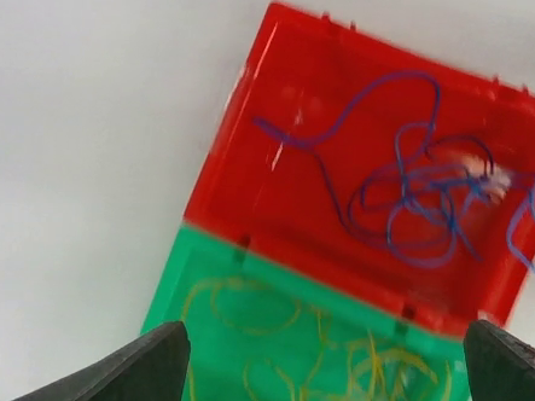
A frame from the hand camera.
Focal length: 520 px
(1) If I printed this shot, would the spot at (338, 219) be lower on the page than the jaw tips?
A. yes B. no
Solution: B
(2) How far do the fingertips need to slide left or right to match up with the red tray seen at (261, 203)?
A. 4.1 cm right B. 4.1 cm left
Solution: B
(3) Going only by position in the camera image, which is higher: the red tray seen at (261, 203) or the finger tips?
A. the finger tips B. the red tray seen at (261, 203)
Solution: B
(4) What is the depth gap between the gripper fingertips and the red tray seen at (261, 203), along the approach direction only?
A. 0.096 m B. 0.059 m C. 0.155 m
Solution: C
